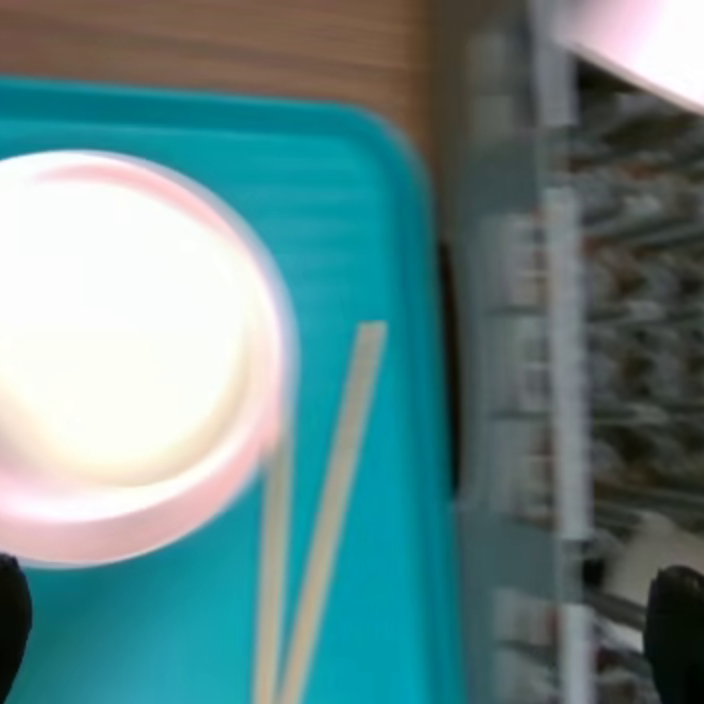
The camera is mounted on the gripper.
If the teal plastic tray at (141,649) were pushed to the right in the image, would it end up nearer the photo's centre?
Yes.
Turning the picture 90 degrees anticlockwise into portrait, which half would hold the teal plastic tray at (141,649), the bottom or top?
Bottom.
